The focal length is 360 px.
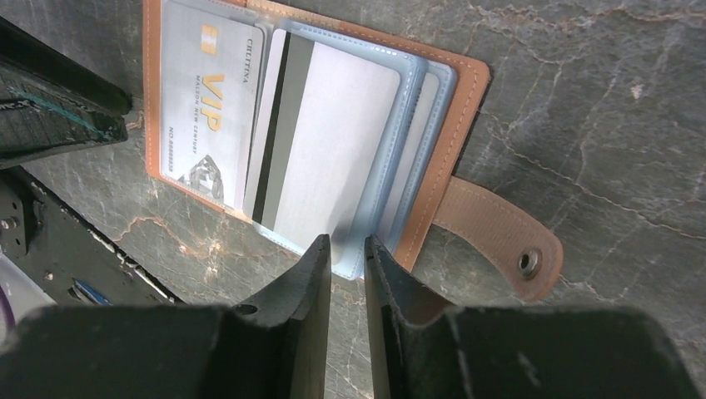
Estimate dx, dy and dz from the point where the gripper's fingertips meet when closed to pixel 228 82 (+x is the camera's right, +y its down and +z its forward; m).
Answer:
(-0.052, -0.069, 0.008)

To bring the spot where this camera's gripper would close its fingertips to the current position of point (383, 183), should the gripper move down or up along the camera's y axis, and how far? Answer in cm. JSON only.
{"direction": "up", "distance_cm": 2.3}

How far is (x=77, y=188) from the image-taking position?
26.2 centimetres

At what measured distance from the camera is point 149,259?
0.249 metres

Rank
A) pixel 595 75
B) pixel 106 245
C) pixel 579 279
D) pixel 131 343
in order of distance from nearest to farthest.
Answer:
pixel 131 343, pixel 595 75, pixel 579 279, pixel 106 245

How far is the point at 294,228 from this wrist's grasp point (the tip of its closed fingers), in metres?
0.027

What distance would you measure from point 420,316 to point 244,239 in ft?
0.485

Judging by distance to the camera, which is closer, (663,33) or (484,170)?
(663,33)

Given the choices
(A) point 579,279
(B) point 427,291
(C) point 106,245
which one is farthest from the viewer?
(C) point 106,245

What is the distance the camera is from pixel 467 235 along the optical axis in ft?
0.457

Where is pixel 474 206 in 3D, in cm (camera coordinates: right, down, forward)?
(4.6, 0.2, 13.5)

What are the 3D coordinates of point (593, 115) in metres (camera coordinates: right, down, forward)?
(0.076, -0.027, 0.112)

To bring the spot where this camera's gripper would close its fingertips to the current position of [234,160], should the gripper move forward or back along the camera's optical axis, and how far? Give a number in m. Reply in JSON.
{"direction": "forward", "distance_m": 0.021}

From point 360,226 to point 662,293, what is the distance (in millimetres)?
106

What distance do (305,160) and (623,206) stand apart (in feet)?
0.373

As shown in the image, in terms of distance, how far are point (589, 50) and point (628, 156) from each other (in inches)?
1.39

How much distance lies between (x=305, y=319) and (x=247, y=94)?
0.117m

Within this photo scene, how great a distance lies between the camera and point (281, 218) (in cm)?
16.3

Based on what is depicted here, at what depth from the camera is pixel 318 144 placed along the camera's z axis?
14.3cm

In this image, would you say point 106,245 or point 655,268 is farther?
point 106,245

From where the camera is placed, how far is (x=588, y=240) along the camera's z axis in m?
0.124

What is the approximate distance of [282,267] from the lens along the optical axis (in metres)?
0.193

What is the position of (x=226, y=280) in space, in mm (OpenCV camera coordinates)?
(-76, 48, 218)

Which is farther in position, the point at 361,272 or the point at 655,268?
the point at 361,272

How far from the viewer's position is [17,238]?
313 mm

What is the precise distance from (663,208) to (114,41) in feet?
0.849

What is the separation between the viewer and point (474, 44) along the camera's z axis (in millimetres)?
120
